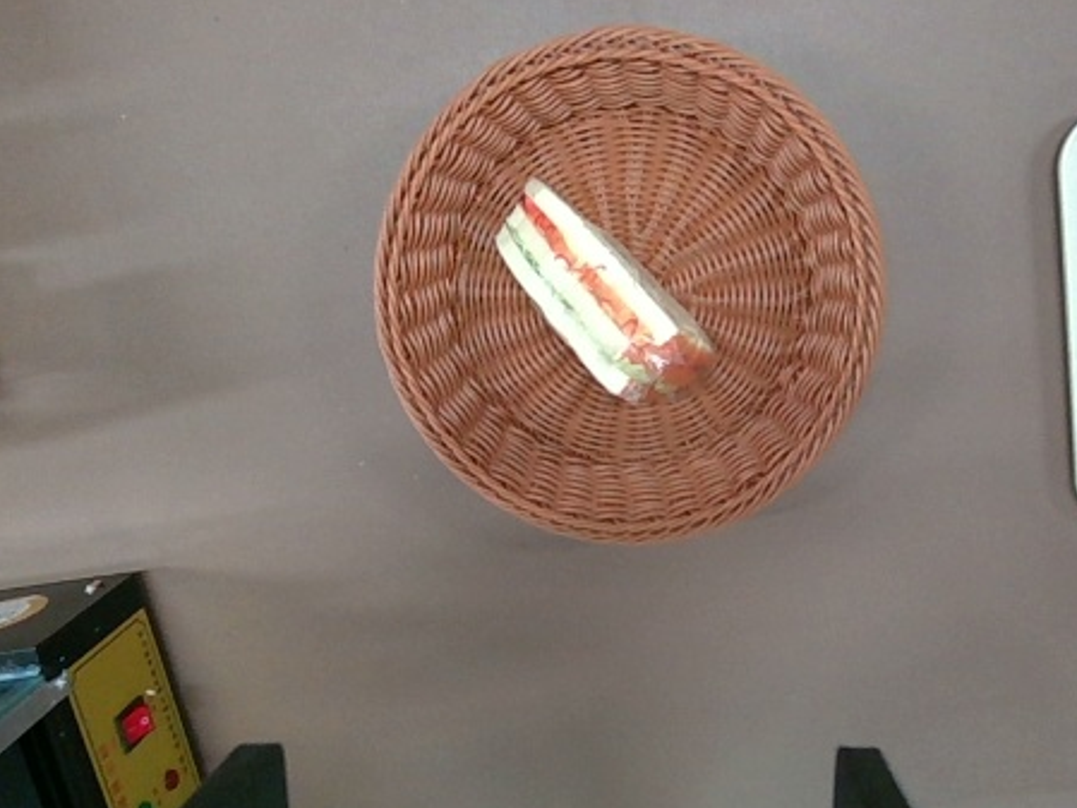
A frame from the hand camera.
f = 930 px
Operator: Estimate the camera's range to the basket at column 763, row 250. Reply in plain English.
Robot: Relative to the camera, the basket at column 763, row 250 sits at a depth of 565 mm.
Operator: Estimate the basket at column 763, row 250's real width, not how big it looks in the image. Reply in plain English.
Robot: Side to side, the width of the basket at column 763, row 250 is about 288 mm.
